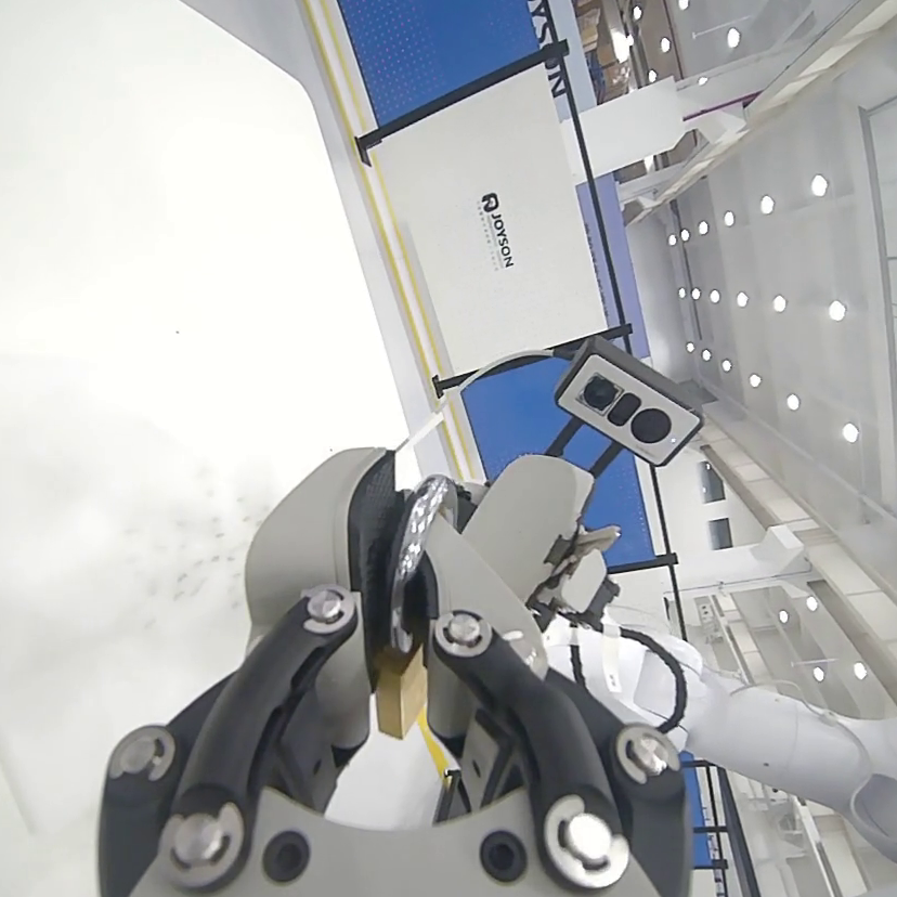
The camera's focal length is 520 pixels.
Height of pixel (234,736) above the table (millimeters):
179
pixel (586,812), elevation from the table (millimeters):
224
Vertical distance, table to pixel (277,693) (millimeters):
181
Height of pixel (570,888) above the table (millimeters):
222
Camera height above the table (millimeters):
233
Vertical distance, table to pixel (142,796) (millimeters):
168
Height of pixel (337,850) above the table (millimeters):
196
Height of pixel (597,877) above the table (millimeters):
225
